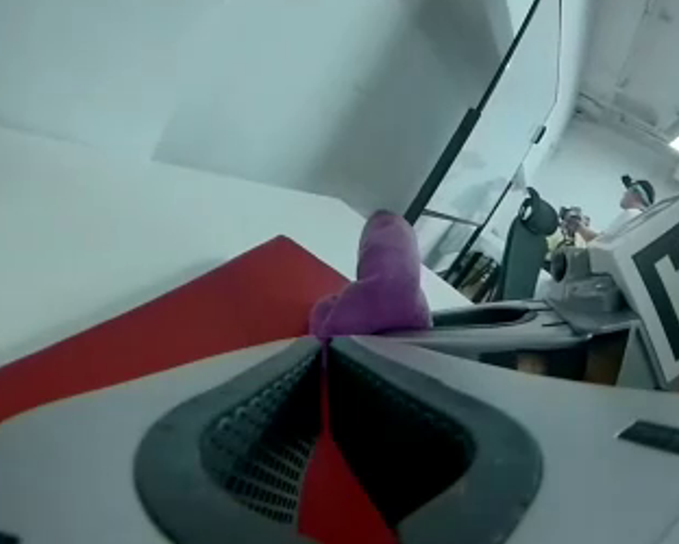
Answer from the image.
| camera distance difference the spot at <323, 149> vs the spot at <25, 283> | 73 cm |
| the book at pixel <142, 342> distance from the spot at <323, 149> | 84 cm |
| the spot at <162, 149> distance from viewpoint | 55 cm |
